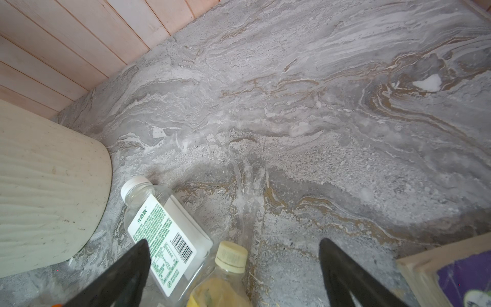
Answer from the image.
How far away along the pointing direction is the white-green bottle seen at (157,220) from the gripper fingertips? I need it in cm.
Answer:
Roughly 8.5 centimetres ahead of the tips.
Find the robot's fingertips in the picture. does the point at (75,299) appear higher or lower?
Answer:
The point at (75,299) is lower in the picture.
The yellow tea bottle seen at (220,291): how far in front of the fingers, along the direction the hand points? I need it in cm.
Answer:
Looks like 2.2 centimetres.
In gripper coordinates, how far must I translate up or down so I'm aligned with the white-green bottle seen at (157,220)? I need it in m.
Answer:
Shift 0.071 metres down.
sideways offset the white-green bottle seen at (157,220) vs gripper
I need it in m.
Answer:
Should be 0.086 metres left.
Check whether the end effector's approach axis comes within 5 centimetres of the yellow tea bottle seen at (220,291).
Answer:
nope
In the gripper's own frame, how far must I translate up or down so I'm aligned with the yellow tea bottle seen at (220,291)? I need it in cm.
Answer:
Go 8.5 centimetres down.
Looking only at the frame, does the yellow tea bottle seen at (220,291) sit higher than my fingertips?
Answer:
Nope.
